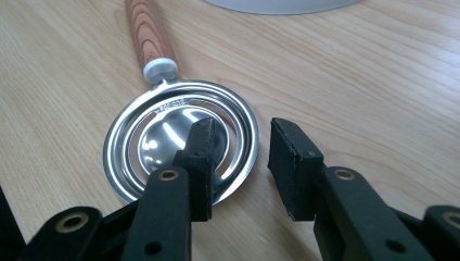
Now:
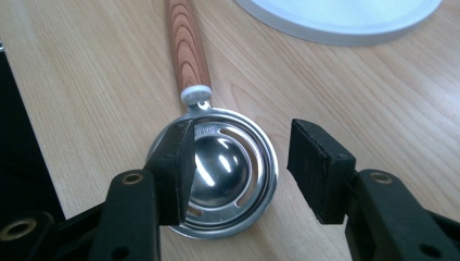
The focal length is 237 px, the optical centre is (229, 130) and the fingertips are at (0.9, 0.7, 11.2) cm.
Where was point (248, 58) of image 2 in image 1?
[230, 48]
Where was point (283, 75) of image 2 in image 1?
[273, 54]
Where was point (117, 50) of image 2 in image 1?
[87, 78]
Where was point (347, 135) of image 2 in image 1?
[368, 97]
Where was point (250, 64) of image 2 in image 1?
[233, 53]
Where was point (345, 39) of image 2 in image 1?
[331, 2]
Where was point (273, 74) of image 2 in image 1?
[262, 56]
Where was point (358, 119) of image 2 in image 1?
[376, 77]
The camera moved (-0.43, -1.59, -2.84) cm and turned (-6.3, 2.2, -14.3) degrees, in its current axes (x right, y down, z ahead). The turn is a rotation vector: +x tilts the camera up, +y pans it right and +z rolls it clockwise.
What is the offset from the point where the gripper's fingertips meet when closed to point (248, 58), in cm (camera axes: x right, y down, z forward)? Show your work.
Match in image 1: (230, 48)
Lens distortion: small
Corrected for the turn = (230, 48) rotated by (6.3, -2.2, 14.3) degrees = (245, 20)
Shift in y = 20 − 58 = -38 px
Pixels from centre = 20 − 130 = -110 px
Depth = (focal length × move down − pixels from centre × move ahead) ÷ shift = (237 × (-1.59) − (-110) × (-2.84)) ÷ (-38) = (-376.83 − 312.4) ÷ (-38) = -689.23 ÷ (-38) = 18.1 cm
Right of the camera = (x − centre x) × depth ÷ focal length = (248 − 229) × 18.1 ÷ 237 = 1.5 cm
Down from the camera = (y − centre y) × depth ÷ focal length = (58 − 130) × 18.1 ÷ 237 = -5.5 cm
Offset = (right, down, depth) − fingertips = (1.5, -5.5, 18.1) − (0.9, 0.7, 11.2) = (0.6, -6.2, 6.9) cm
Between the fingers? no
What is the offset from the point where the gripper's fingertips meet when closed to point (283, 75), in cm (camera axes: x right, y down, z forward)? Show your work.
Match in image 1: (273, 54)
Lens distortion: small
Corrected for the turn = (273, 54) rotated by (6.3, -2.2, 14.3) degrees = (286, 38)
Shift in y = 38 − 75 = -37 px
Pixels from centre = 38 − 130 = -92 px
Depth = (focal length × move down − pixels from centre × move ahead) ÷ shift = (237 × (-1.59) − (-92) × (-2.84)) ÷ (-37) = (-376.83 − 261.28) ÷ (-37) = -638.11 ÷ (-37) = 17.2 cm
Right of the camera = (x − centre x) × depth ÷ focal length = (283 − 229) × 17.2 ÷ 237 = 3.9 cm
Down from the camera = (y − centre y) × depth ÷ focal length = (75 − 130) × 17.2 ÷ 237 = -4.0 cm
Offset = (right, down, depth) − fingertips = (3.9, -4.0, 17.2) − (0.9, 0.7, 11.2) = (3.0, -4.7, 6.0) cm
Between the fingers? no
